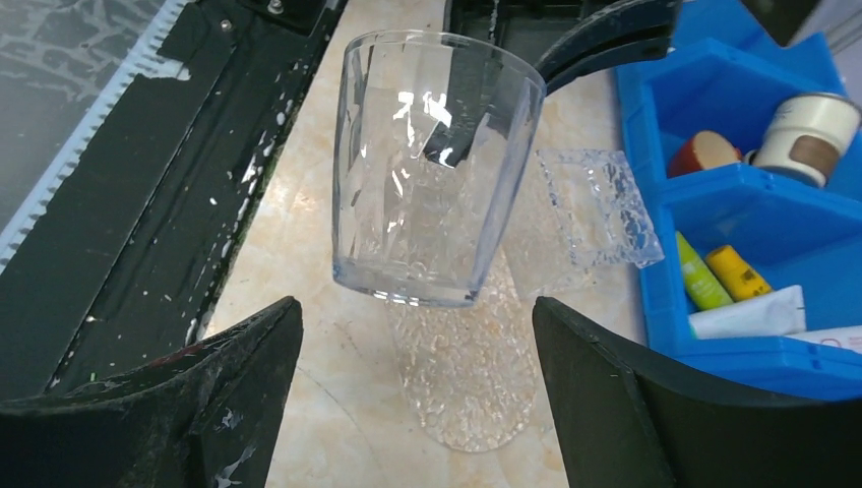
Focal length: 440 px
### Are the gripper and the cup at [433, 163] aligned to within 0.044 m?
Yes

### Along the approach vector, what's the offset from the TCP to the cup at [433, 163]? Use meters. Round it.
0.03 m

